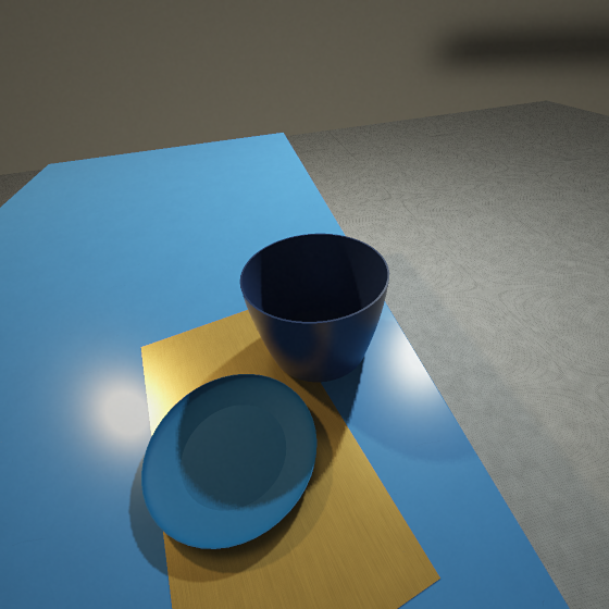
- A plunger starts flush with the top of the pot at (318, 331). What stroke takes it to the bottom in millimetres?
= 134
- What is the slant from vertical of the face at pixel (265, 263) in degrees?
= 5
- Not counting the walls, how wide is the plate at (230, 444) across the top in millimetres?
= 196
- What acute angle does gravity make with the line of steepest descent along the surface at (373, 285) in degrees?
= 8
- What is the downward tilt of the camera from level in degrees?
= 42
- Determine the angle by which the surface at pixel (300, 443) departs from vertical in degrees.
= 69
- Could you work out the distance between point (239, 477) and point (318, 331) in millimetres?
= 186
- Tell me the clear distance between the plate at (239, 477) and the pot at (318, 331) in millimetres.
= 20
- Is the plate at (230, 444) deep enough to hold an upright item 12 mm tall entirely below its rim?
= yes
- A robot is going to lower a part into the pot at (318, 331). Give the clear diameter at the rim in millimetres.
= 184
